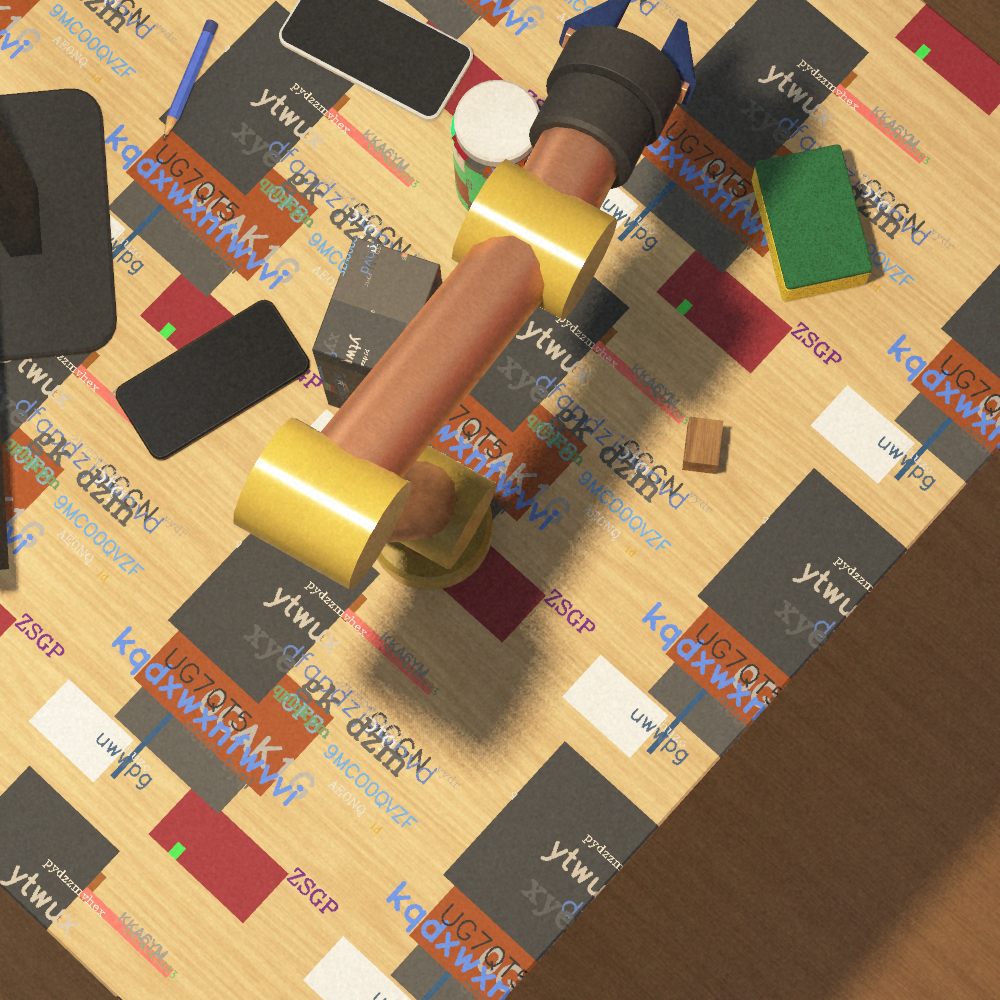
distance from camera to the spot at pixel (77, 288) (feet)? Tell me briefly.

6.8 ft, roughly.

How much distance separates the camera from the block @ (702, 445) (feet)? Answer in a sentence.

I'd estimate 6.7 ft.

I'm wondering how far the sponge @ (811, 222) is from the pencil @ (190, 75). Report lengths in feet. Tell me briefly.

About 1.7 ft.

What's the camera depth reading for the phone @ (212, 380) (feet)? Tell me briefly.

6.8 ft from the camera.

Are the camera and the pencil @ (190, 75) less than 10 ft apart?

Yes

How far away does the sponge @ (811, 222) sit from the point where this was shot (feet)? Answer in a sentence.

Its depth is about 6.7 ft.

